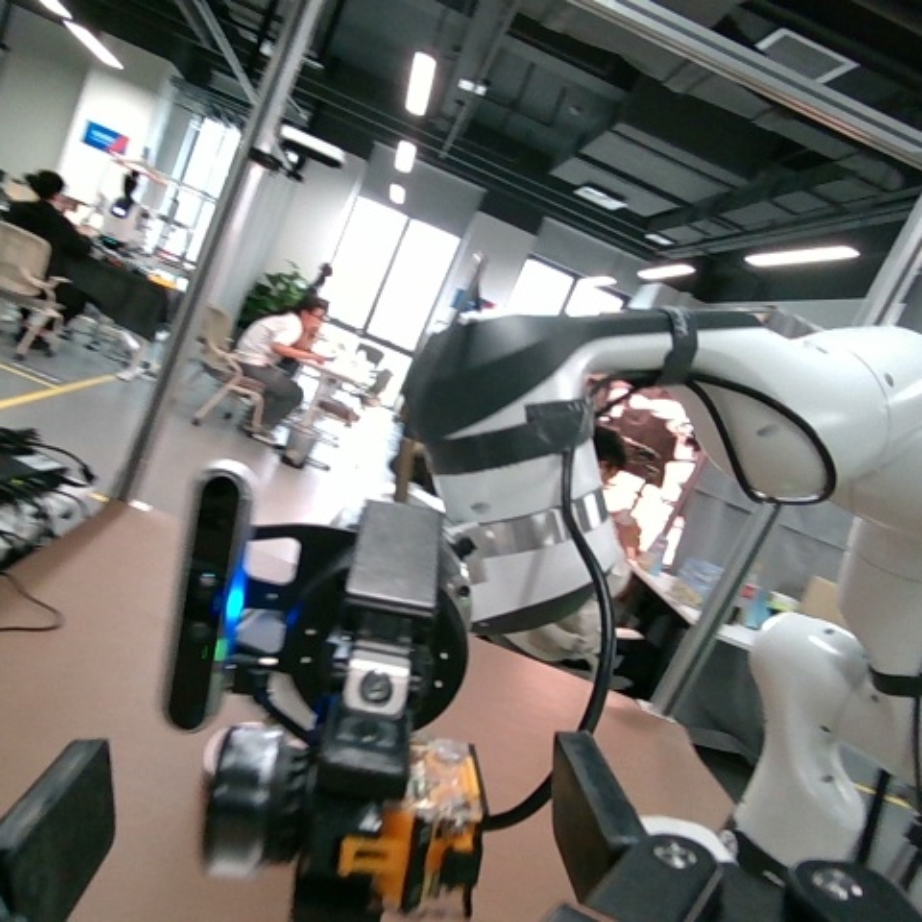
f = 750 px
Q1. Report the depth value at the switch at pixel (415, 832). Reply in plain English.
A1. Relative to the camera, the switch at pixel (415, 832) sits at a depth of 221 mm.

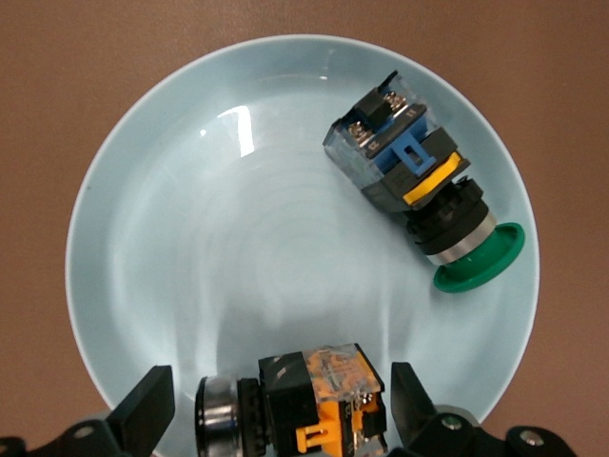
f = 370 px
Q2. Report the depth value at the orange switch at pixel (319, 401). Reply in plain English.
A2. Relative to the camera, the orange switch at pixel (319, 401) sits at a depth of 119 mm.

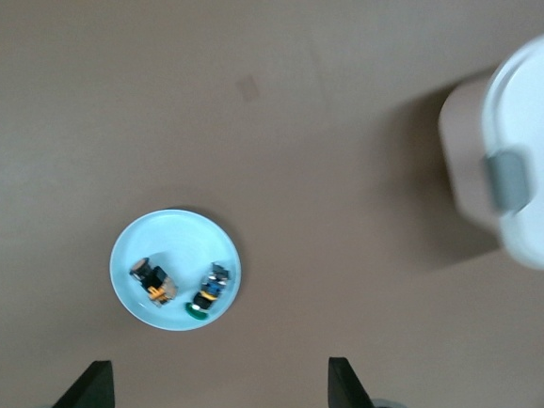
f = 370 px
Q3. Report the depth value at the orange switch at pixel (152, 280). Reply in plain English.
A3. Relative to the camera, the orange switch at pixel (152, 280) sits at a depth of 509 mm.

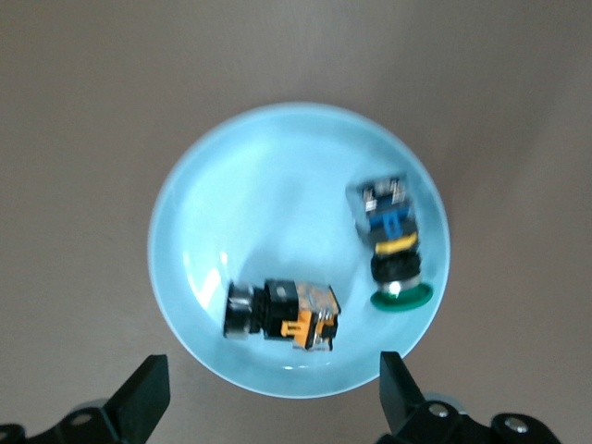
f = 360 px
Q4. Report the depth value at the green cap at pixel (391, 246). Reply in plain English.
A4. Relative to the camera, the green cap at pixel (391, 246) sits at a depth of 200 mm.

